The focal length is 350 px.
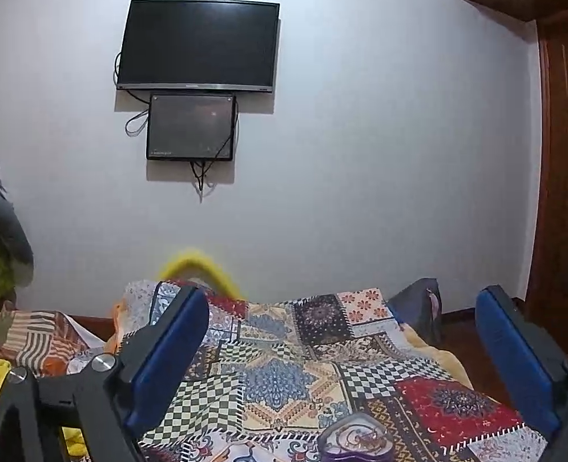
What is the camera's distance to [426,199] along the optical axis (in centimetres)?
177.1

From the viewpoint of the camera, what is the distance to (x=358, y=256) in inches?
69.56

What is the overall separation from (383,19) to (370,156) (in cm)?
75.2

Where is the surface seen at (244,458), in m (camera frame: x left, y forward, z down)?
(0.063, 0.388, 0.296)

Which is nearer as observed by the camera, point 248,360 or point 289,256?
point 248,360

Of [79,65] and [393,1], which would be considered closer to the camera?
[79,65]

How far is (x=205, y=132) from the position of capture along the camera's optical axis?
146.4cm

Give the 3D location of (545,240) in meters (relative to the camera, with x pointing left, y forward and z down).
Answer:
(-1.633, 1.775, 0.105)

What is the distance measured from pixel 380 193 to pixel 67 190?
1.575m

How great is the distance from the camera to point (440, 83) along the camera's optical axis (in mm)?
1660

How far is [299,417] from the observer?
488 millimetres

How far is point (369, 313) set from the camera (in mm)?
969

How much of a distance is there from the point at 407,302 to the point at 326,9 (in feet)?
5.026

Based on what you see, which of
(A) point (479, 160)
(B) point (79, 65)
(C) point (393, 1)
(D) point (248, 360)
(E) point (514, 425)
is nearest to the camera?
(E) point (514, 425)

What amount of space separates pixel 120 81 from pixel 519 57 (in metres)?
2.359

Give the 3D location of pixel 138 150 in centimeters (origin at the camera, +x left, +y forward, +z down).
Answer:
(68.5, 150.1, -35.0)

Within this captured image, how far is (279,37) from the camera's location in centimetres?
149.5

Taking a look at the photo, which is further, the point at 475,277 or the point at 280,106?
the point at 475,277

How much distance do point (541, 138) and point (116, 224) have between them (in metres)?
2.512

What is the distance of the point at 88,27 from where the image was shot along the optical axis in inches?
52.30

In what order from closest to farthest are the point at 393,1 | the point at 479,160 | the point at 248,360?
the point at 248,360, the point at 393,1, the point at 479,160

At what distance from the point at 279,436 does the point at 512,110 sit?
220.7 cm

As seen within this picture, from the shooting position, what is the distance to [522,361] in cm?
7.3
